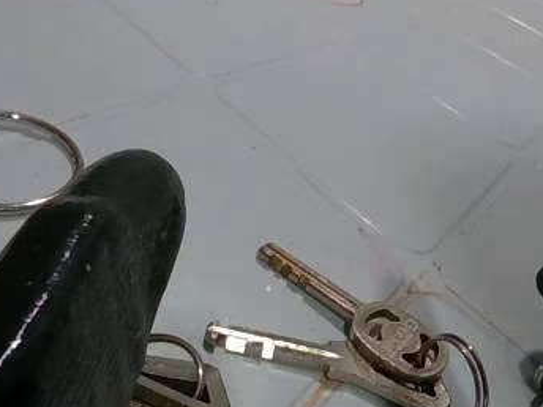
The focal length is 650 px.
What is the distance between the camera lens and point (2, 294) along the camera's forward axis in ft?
0.217

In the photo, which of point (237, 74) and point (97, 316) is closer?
point (97, 316)

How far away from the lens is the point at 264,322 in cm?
16.3

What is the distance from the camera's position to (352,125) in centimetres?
25.2

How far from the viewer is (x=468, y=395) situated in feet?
0.534

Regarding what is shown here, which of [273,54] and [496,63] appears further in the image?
[496,63]

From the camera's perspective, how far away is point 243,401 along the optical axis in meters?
0.144

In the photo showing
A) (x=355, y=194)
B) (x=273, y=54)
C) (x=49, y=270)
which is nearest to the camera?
(x=49, y=270)

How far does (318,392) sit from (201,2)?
0.226 m

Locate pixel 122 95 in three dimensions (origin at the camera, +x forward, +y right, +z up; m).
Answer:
(0.222, -0.050, 0.037)

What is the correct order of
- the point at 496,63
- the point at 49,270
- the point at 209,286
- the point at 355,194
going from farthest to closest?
1. the point at 496,63
2. the point at 355,194
3. the point at 209,286
4. the point at 49,270

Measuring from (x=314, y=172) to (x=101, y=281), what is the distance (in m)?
0.149

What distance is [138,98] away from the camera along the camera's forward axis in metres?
0.224

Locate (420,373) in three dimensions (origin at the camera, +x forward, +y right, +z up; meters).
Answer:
(0.157, 0.036, -0.041)

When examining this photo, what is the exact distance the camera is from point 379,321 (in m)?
0.169

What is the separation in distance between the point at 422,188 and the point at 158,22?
13.8cm

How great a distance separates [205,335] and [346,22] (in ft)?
0.817

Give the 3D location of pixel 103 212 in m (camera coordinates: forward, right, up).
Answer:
(0.077, -0.019, -0.001)

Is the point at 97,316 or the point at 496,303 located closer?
the point at 97,316

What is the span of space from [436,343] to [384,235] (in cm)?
4.3

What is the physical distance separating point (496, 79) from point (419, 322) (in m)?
0.225

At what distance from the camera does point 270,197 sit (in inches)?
7.86

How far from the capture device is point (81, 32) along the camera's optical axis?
25.3 centimetres
